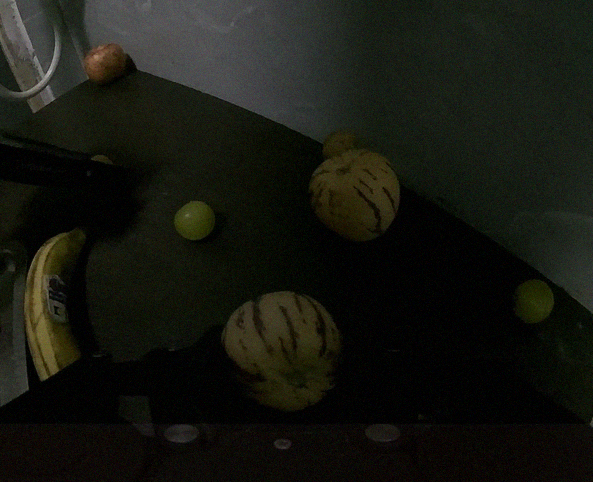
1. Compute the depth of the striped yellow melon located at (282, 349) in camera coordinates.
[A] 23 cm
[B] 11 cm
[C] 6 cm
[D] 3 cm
[B] 11 cm
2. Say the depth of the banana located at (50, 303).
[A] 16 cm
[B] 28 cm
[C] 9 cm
[A] 16 cm
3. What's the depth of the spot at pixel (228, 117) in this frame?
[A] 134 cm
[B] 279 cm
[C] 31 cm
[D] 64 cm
[C] 31 cm
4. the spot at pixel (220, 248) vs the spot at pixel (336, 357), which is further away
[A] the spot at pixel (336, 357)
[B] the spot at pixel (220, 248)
[B] the spot at pixel (220, 248)
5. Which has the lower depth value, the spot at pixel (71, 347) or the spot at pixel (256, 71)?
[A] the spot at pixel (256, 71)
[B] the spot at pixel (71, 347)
[B] the spot at pixel (71, 347)
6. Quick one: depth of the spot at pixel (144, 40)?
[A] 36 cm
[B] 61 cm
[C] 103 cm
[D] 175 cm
[A] 36 cm
